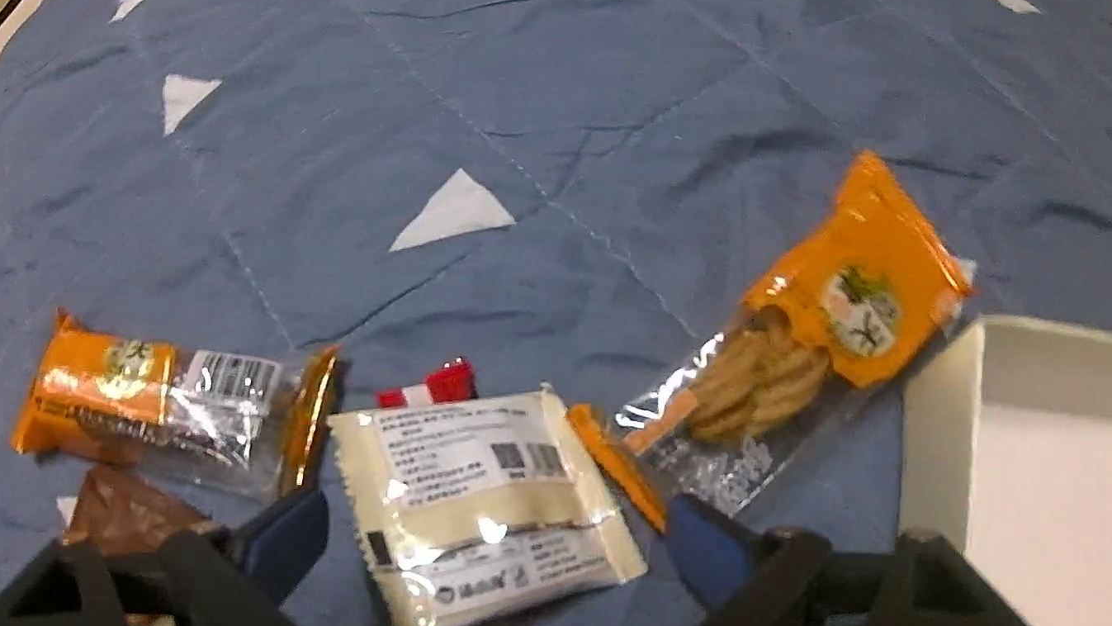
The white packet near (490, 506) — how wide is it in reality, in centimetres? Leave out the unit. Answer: 6.6
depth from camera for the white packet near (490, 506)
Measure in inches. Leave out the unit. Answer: 5.9
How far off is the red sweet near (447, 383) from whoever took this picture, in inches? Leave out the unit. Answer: 7.2
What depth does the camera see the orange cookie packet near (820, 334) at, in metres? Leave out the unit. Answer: 0.147
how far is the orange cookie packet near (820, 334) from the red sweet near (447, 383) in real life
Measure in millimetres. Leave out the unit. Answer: 108
